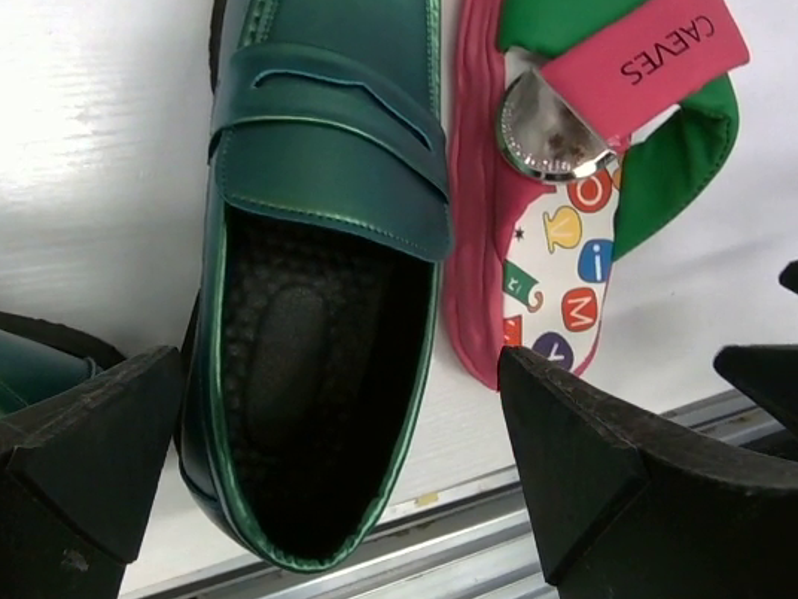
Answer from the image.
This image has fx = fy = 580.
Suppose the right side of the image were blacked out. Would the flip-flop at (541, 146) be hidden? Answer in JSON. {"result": "yes"}
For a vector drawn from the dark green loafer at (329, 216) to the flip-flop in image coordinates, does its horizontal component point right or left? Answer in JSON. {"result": "right"}
